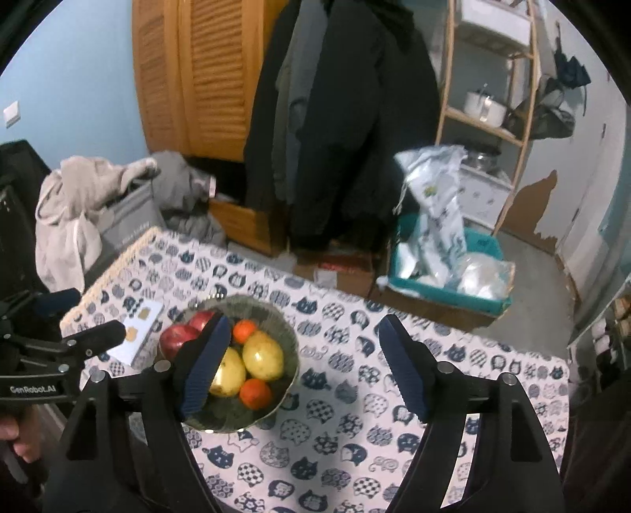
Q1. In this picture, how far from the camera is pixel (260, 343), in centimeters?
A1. 33.0

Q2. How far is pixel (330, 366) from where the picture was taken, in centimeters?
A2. 34.5

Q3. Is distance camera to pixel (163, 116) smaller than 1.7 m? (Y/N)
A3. Y.

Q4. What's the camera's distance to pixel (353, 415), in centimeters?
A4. 29.9

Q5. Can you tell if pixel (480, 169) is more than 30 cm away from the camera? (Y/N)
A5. Y.

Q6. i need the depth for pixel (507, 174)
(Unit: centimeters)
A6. 63.0

